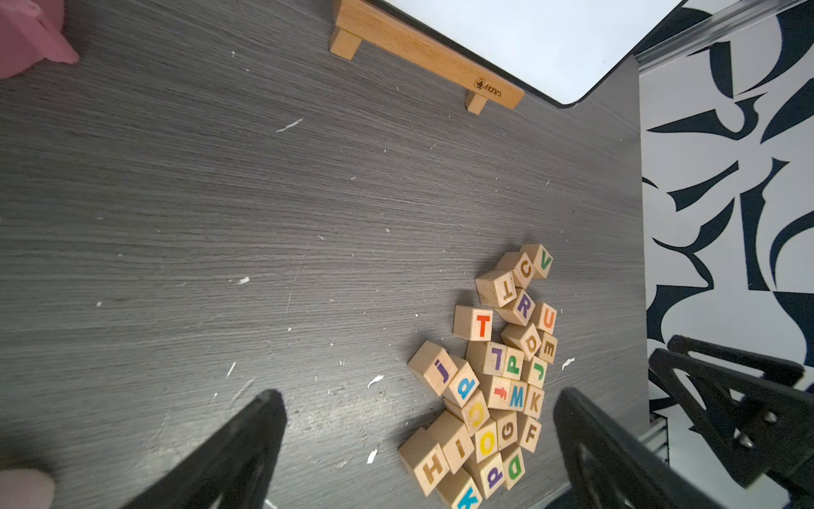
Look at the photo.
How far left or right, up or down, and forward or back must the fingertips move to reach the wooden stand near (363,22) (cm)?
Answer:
Move the gripper 3.6 cm left, 13.1 cm up and 19.1 cm forward.
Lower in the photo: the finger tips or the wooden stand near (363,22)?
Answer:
The finger tips are lower in the photo.
